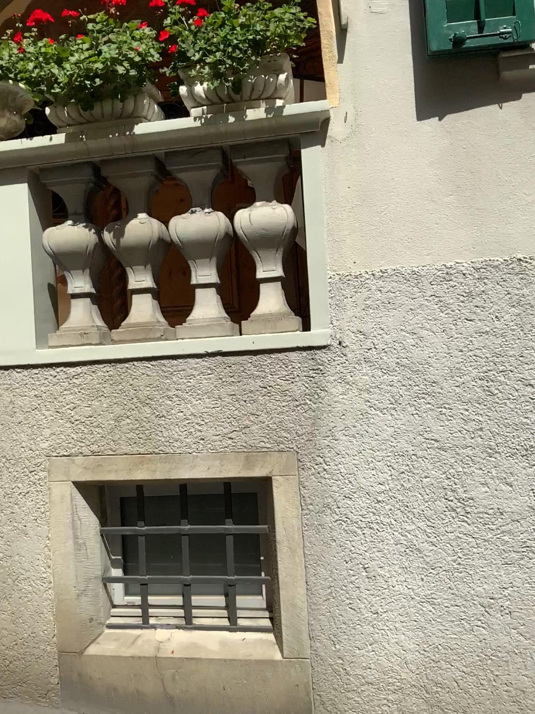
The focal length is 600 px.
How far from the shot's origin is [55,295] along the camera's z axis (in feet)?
8.43

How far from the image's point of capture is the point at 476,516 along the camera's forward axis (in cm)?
219

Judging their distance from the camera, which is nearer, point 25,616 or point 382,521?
point 382,521

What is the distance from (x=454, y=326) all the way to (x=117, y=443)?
1411 millimetres

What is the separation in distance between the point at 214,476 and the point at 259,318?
26.3 inches

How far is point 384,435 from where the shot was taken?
2264 millimetres

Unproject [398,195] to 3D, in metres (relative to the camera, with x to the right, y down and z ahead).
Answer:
(0.50, -0.61, 2.27)

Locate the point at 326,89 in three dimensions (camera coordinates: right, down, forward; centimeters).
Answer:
(23, -104, 233)

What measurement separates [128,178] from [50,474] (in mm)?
1270

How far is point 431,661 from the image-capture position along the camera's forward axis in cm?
221

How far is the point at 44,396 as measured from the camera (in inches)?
98.0

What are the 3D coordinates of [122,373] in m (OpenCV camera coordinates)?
(-0.60, 0.08, 2.44)

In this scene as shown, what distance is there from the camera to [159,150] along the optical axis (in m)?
2.38

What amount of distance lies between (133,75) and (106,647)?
7.50 feet

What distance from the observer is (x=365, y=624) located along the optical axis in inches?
88.8

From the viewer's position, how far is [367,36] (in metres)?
2.29

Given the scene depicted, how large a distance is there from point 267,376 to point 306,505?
0.52 metres

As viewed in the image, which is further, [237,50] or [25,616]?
[25,616]

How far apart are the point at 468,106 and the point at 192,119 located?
1053 millimetres

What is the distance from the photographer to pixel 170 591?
2.58 metres
